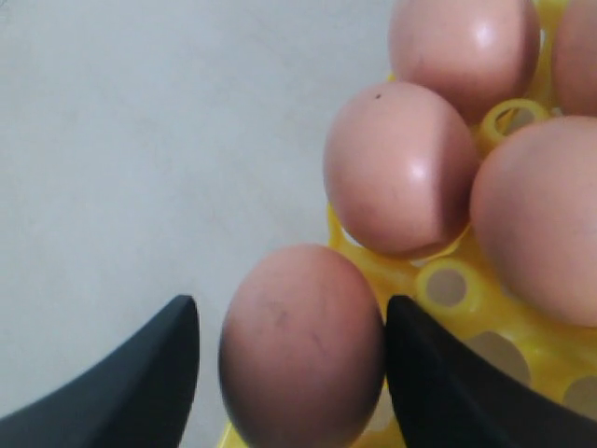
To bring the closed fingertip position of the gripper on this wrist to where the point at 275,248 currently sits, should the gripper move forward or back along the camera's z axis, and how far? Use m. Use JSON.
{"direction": "forward", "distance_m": 0.096}

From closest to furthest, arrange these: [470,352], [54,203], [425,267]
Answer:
1. [470,352]
2. [425,267]
3. [54,203]

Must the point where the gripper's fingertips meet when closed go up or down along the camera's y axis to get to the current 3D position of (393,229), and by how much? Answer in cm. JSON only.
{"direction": "up", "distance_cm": 2.6}

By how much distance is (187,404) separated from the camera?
0.103m

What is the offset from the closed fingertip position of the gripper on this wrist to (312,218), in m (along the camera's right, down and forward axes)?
(0.007, -0.026, 0.092)

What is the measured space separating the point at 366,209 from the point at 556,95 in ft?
0.194

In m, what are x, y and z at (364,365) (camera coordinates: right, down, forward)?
(0.015, 0.035, 0.102)

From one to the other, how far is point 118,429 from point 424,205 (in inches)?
3.29

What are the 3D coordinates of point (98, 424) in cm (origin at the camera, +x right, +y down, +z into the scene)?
(-2.8, 3.0, 6.4)

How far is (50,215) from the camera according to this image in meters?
0.324

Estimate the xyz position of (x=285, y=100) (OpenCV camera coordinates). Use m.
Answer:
(-0.006, -0.058, 0.253)

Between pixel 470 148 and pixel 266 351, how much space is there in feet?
0.240

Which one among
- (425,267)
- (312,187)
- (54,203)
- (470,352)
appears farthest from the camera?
(54,203)

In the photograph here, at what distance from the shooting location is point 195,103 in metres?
0.293

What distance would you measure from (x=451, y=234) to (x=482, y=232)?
14 millimetres

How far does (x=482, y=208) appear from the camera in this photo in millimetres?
106

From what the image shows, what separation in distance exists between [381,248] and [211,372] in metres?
0.120

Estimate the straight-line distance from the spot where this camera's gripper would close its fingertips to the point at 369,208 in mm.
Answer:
37

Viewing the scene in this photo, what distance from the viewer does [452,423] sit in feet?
0.248

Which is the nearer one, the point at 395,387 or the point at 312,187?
the point at 395,387

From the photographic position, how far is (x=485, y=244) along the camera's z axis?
0.349 feet

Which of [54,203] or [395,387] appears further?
[54,203]

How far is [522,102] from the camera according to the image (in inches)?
4.96

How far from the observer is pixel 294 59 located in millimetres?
262

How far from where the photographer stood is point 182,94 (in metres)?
0.304

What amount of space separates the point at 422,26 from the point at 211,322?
15.6 cm

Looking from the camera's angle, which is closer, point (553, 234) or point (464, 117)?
point (553, 234)
